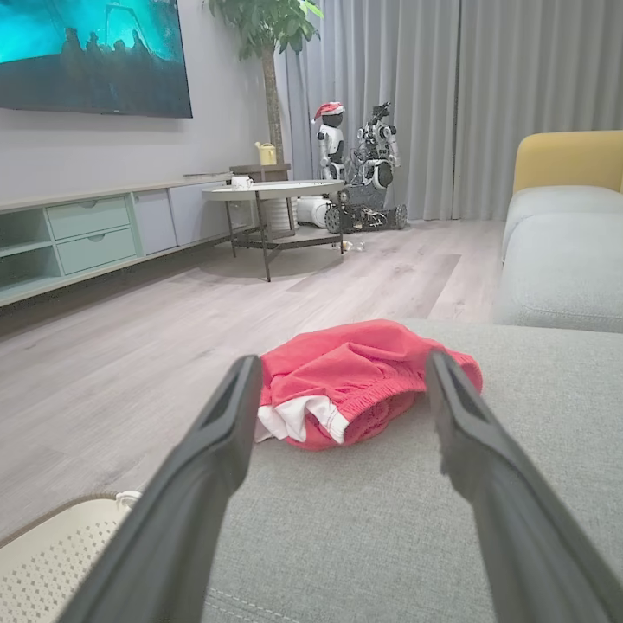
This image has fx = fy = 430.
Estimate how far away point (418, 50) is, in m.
3.407
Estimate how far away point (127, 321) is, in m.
1.753
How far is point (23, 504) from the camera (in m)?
0.809
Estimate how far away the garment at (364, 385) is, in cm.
38.1
